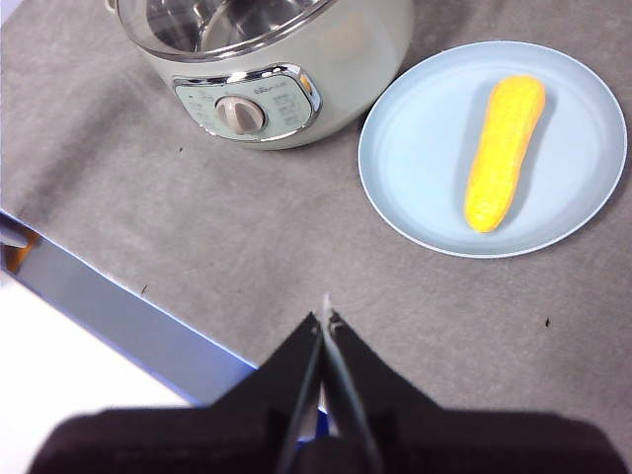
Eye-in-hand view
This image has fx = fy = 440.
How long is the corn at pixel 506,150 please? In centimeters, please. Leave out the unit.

13.1

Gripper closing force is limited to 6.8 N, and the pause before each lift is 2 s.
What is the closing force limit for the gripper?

6.8 N

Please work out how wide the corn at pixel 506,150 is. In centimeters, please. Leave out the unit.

3.4

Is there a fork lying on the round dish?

No, there is no fork on the dish.

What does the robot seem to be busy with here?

Moving toy food between plate and pot

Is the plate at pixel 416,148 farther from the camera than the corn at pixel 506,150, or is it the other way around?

plate

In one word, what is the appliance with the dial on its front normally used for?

Cooking

